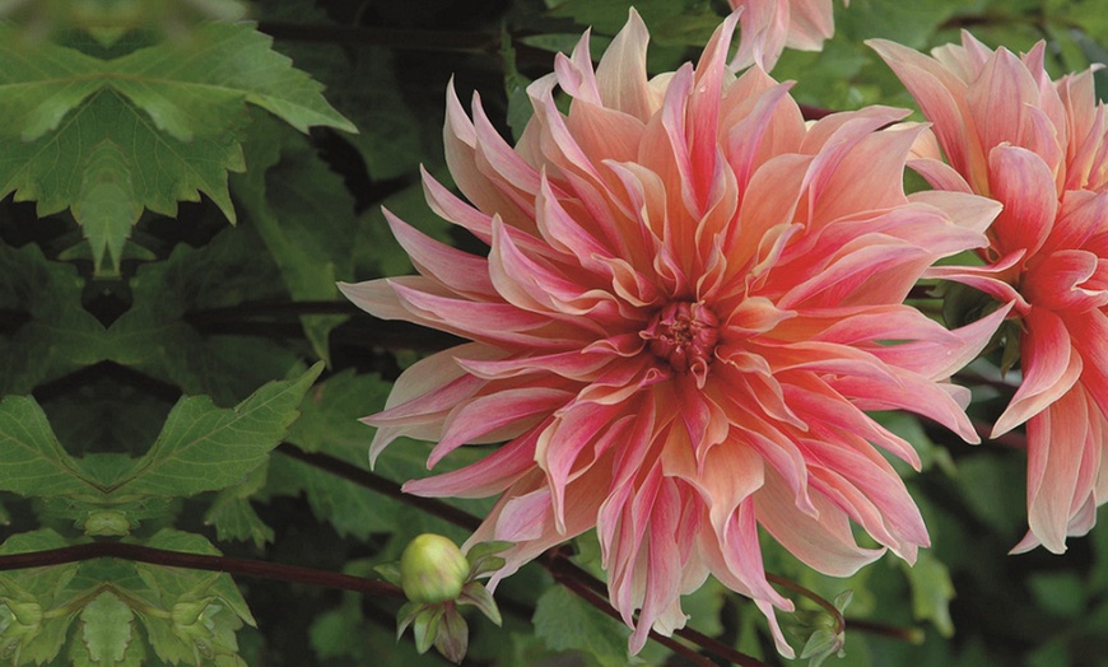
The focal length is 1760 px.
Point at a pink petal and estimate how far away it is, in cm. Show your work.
Location: (1022, 199)
Opposite edges: (1015, 147), (1028, 255)
Span in pixels = √((1028 − 1015)² + (255 − 147)²) = 109 px
Actual span ≈ 2.6 cm
Distance from the camera = focal length × actual span / span in pixels = 1760 × 2.6 / 109 = 42.0 cm
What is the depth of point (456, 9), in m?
0.52
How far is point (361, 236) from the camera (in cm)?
51.4
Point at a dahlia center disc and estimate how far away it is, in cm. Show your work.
Location: (684, 335)
Opposite edges: (650, 323), (715, 346)
Span in pixels = √((715 − 650)² + (346 − 323)²) = 69 px
Actual span ≈ 1.6 cm
Distance from the camera = focal length × actual span / span in pixels = 1760 × 1.6 / 69 = 40.8 cm
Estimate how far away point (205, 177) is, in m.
0.40
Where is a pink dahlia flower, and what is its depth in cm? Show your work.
Location: (679, 327)
Opposite edges: (343, 287), (964, 399)
Span in pixels = √((964 − 343)² + (399 − 287)²) = 631 px
Actual span ≈ 14.4 cm
Distance from the camera = focal length × actual span / span in pixels = 1760 × 14.4 / 631 = 40.2 cm
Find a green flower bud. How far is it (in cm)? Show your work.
Location: (433, 569)
Opposite edges: (411, 541), (456, 598)
Span in pixels = √((456 − 411)² + (598 − 541)²) = 73 px
Actual span ≈ 1.6 cm
Distance from the camera = focal length × actual span / span in pixels = 1760 × 1.6 / 73 = 38.6 cm
